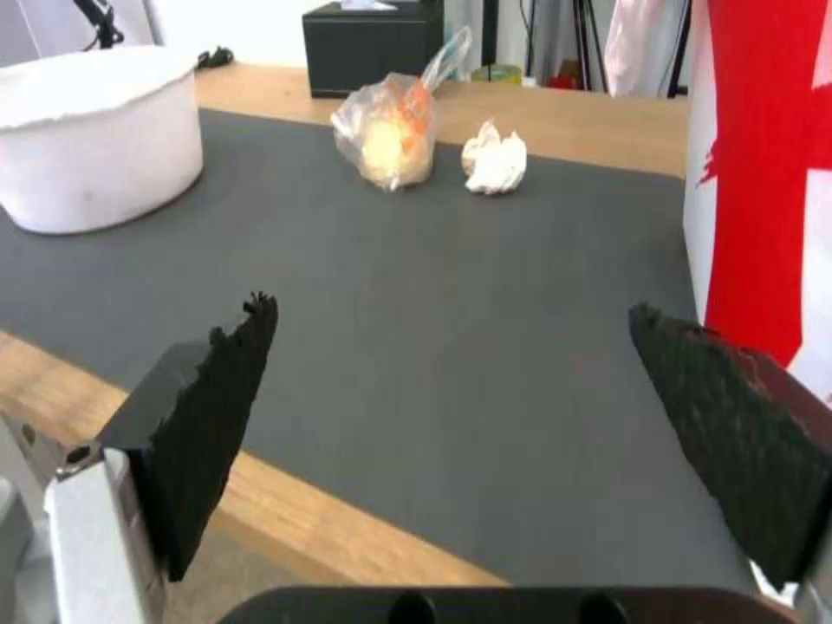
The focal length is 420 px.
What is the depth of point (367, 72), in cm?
66.7
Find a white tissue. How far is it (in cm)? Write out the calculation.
Position in the image: (492, 161)
Endpoints: (462, 157), (526, 157)
Span in the image = 526 - 462 = 64 px
Physical span ~ 6.6 cm
Distance = focal length * physical span / span in the image = 420 * 6.6 / 64 = 43.3 cm
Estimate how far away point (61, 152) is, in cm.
36.3
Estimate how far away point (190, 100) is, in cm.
44.8
